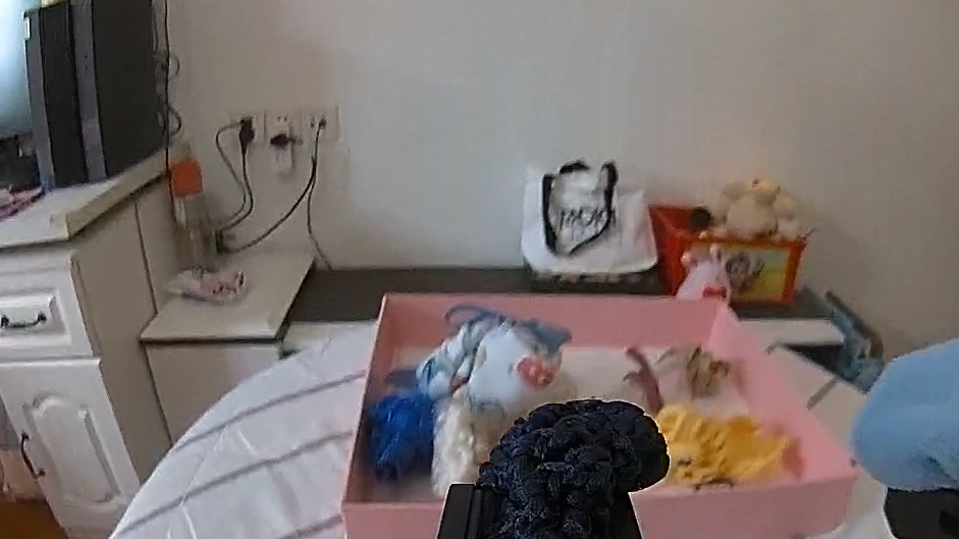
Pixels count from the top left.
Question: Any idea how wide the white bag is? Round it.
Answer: 29 cm.

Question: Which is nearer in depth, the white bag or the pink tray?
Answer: The pink tray.

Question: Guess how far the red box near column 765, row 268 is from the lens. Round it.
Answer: 149 cm.

